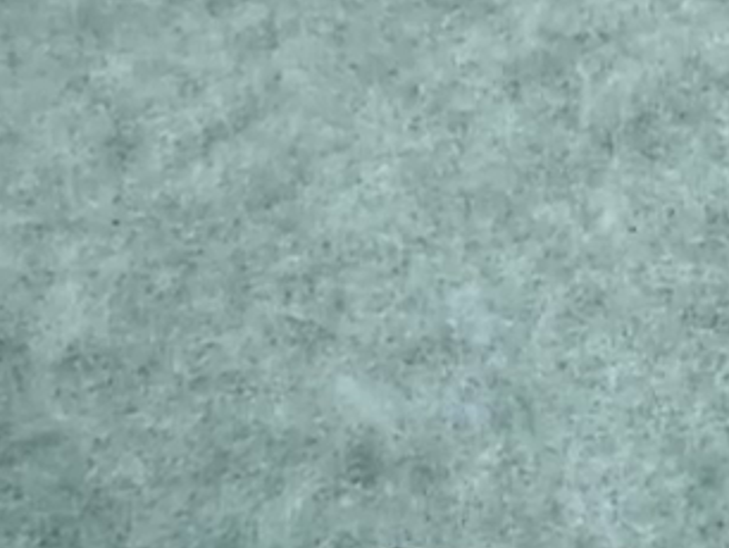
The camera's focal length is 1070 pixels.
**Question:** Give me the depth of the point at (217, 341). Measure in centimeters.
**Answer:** 19.3

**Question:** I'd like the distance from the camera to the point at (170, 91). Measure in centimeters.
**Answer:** 21.8

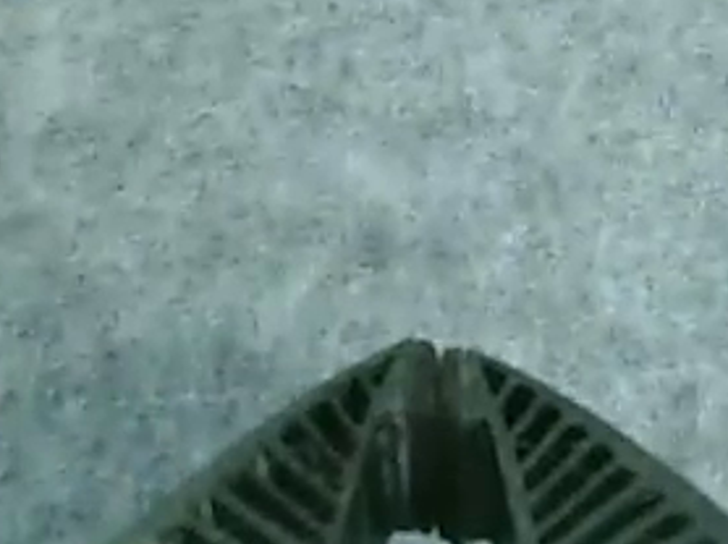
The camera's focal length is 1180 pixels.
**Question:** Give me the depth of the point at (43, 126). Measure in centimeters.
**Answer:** 19.5

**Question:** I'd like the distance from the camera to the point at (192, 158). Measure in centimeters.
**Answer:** 19.0

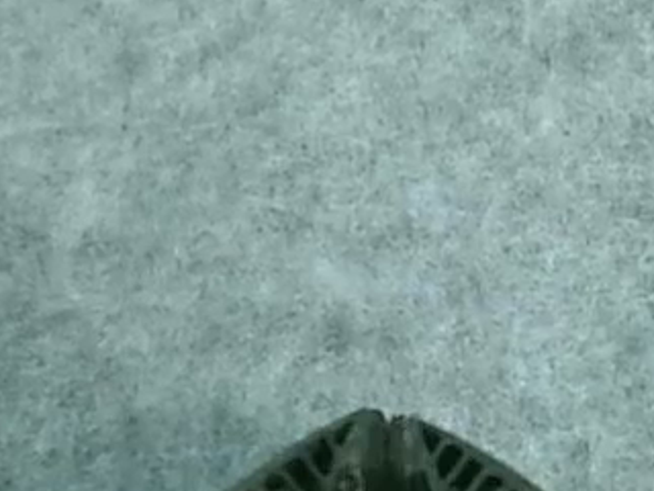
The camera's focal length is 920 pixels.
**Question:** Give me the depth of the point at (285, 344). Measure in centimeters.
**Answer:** 18.2

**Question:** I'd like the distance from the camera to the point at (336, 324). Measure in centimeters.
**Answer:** 18.2

